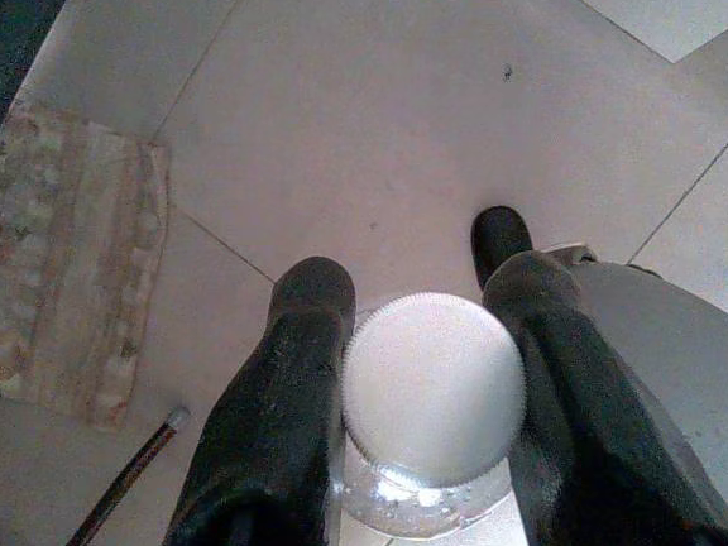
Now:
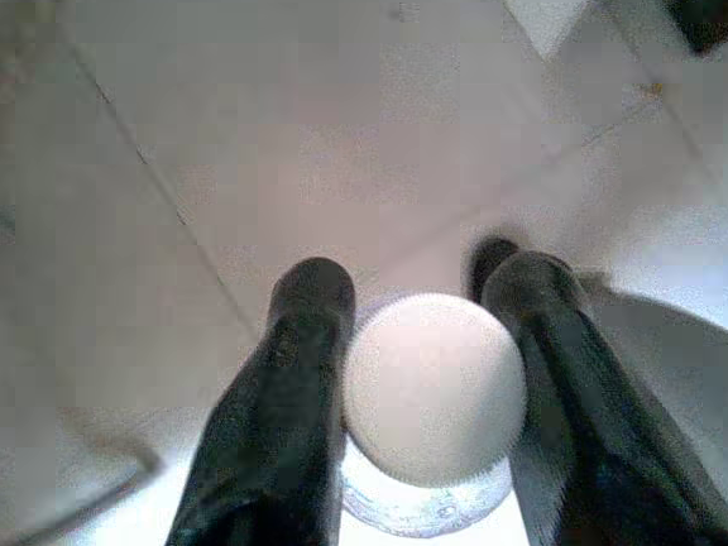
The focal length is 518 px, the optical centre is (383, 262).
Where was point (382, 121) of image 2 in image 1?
[537, 177]
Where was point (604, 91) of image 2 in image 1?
out of view
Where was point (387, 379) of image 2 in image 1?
moved
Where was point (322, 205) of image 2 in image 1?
hidden
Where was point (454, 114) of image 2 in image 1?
[605, 143]
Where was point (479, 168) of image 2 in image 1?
[650, 184]
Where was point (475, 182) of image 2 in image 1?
[651, 198]
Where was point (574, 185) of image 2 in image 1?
out of view
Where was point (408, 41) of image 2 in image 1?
[535, 93]
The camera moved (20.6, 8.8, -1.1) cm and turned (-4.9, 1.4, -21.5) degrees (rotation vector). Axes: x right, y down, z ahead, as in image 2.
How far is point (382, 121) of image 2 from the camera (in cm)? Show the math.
Match in image 1: (537, 177)
Lens distortion: small
Without the rotation = (537, 177) rotated by (4.9, -1.4, 21.5) degrees = (554, 194)
Disparity in x = 554 - 382 = 172 px
Pixels from centre = 554 - 383 = 171 px
Depth = (focal length * move right - pixels from centre * move ahead) / disparity = (518 * 20.6 - 171 * (-1.1)) / 172 = (10670.8 - (-188.1)) / 172 = 10858.9 / 172 = 63.1 cm
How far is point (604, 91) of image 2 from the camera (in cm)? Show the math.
Match in image 1: out of view, so can't triangulate
Depth ~ 59.1 cm
